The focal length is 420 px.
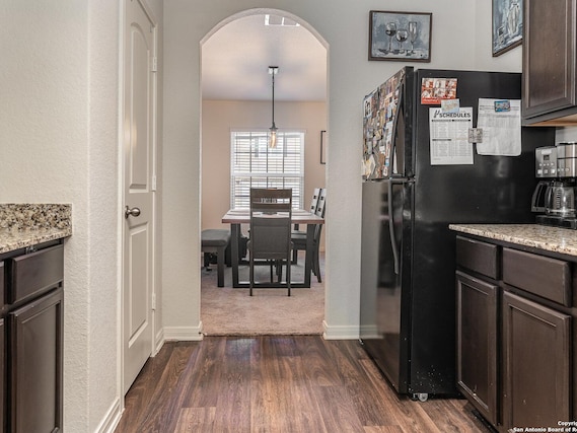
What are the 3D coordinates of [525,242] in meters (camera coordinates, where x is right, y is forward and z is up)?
(0.86, 1.56, -0.10)

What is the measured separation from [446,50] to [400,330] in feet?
6.77

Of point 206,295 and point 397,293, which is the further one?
point 206,295

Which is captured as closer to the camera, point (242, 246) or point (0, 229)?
point (0, 229)

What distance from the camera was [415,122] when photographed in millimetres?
2122

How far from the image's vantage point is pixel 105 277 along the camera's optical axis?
1.78 metres

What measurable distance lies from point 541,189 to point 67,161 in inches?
82.8

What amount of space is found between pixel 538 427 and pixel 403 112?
4.73 ft

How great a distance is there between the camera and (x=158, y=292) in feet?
9.47

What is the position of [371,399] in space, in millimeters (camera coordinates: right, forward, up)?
(428, 2198, -942)

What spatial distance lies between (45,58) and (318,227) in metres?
3.78

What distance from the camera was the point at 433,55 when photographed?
10.1 feet

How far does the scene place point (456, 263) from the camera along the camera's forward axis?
2.11 m

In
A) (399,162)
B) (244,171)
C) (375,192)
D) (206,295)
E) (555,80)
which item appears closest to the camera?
(555,80)

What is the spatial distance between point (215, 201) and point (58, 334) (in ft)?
18.4

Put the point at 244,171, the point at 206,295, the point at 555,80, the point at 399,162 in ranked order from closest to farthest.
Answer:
the point at 555,80, the point at 399,162, the point at 206,295, the point at 244,171

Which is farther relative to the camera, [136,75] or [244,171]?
[244,171]

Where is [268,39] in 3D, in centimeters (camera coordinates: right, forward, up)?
(-20, 423, 177)

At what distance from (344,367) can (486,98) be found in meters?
1.70

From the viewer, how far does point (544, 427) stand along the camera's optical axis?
1.48 meters

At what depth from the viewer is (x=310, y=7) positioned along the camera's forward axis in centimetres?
299

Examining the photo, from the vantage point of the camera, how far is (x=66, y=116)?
1537 millimetres

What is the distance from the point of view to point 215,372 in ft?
8.16
